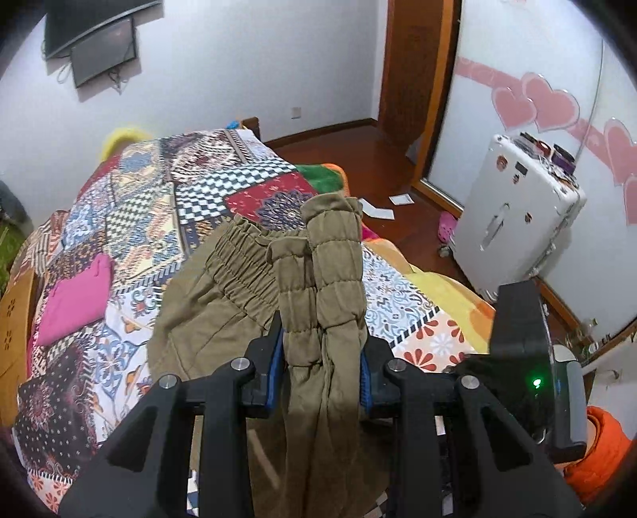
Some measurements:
distance to pixel (x=376, y=154) minus distance to pixel (x=498, y=103) ... 1037 mm.
pixel (x=432, y=175) z distance from camera ... 1266 mm.
measured distance the white suitcase at (x=514, y=223) to pixel (x=126, y=361) ... 1014 mm.
lens-to-white suitcase at (x=514, y=223) distance ... 620 mm.
viewer distance to pixel (x=126, y=361) ... 219 mm.
deeper object, pixel (x=171, y=100) vs pixel (x=354, y=387) ... Pixel (x=171, y=100).
pixel (x=282, y=63) distance from pixel (x=376, y=154) ... 1001 mm.
sensor-to-pixel (x=282, y=63) distance ... 1308 mm.
